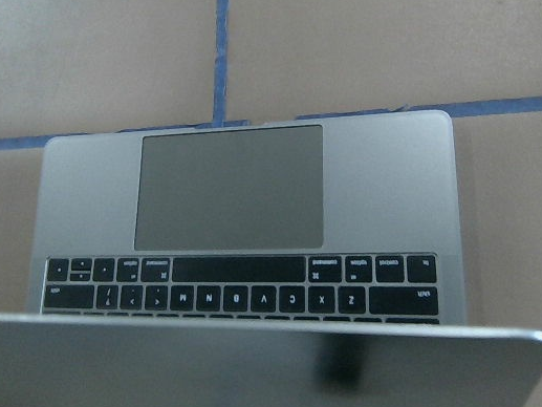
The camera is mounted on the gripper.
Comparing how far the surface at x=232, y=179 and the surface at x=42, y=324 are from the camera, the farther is the surface at x=232, y=179.
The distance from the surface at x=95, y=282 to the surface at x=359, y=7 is 0.275 m.
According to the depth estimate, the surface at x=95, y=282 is 0.352 m from the camera.
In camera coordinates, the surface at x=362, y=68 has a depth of 0.338 m.
